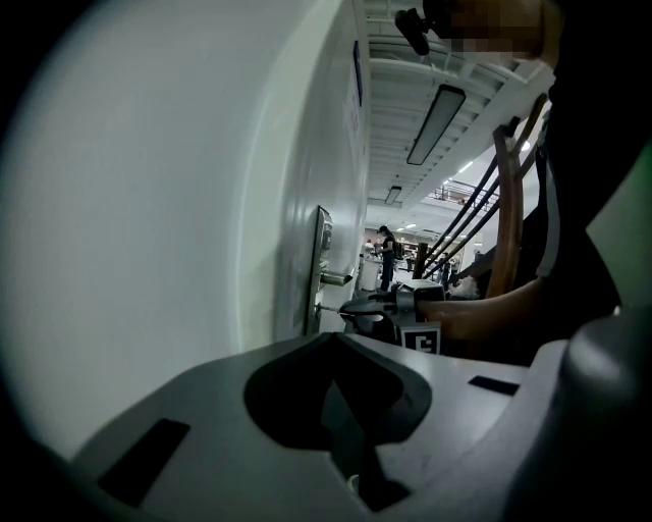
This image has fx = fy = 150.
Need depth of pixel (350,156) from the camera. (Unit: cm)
around 50.2 centimeters

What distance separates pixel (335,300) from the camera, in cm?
around 61.3 centimeters

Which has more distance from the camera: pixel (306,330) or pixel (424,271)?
pixel (424,271)

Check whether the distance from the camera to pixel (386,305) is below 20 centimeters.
no

